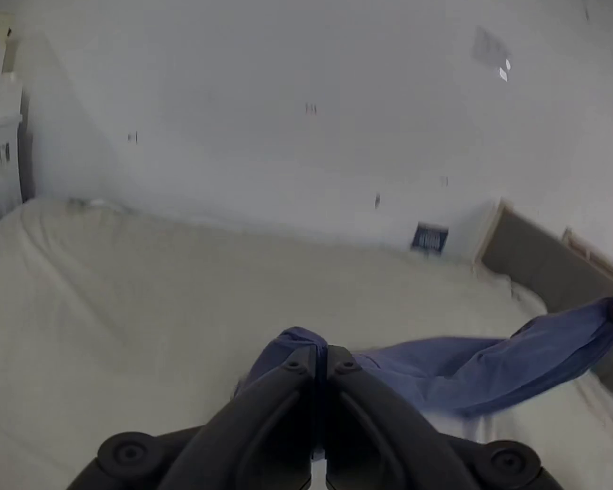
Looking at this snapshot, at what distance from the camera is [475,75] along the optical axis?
78.5 centimetres

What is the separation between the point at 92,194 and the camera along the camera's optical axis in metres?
0.876

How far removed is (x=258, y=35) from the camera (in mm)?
698

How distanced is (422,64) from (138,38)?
3.424 feet

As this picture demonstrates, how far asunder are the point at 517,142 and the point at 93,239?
1.667 meters

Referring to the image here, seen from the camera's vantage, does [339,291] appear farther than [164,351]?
Yes

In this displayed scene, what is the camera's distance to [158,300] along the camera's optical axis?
49.5 centimetres

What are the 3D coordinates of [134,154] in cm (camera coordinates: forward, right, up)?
(83.9, -65.0, 33.0)

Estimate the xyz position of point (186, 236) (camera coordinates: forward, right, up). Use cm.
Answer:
(73.9, -35.4, 2.2)

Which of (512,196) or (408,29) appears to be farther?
(512,196)

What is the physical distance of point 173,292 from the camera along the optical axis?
530mm

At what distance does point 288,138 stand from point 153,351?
0.758 metres

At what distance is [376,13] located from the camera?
0.676 m

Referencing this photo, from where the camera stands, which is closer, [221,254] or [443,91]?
[221,254]

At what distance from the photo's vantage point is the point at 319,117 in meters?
0.849

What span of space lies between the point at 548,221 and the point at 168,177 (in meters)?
1.967

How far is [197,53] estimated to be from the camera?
0.705 meters

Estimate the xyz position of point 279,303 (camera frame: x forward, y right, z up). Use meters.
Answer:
(0.585, -0.061, -0.131)

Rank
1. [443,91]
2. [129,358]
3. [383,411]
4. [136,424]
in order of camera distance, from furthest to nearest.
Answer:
[443,91], [129,358], [136,424], [383,411]

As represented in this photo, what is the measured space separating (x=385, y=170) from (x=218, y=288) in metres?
0.731

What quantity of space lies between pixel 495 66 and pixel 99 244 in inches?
60.82

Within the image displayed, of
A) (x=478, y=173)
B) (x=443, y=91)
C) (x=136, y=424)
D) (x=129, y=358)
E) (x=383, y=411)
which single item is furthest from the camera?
(x=478, y=173)

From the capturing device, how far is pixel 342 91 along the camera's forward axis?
2.658 feet
